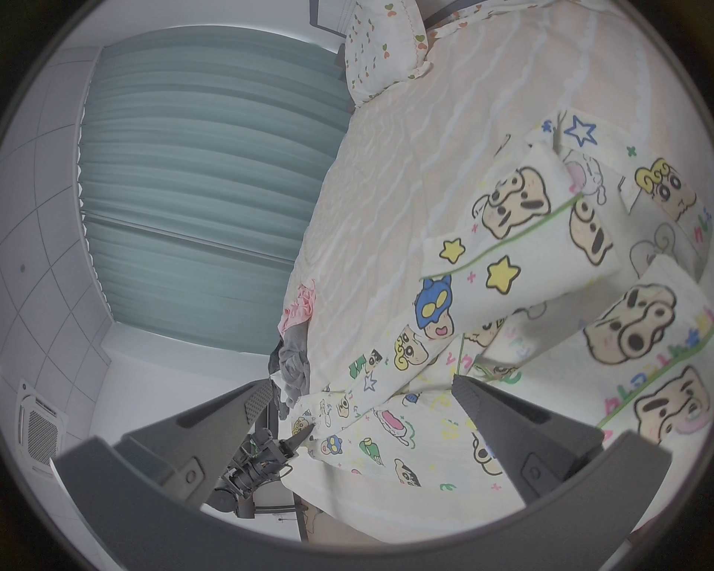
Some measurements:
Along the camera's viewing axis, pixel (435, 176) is 0.224 m out.
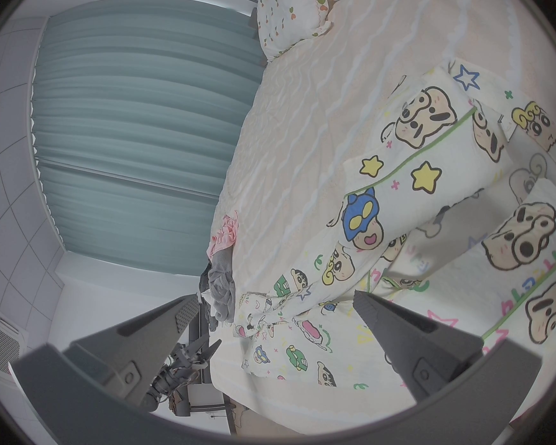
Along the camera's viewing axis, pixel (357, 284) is 0.148 m out.
